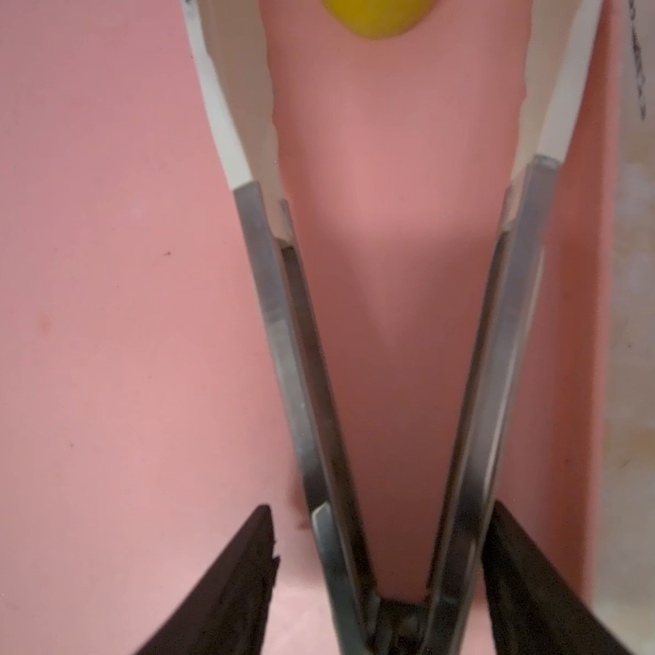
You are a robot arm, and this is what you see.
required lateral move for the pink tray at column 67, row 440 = left
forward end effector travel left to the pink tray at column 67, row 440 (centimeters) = 2.6
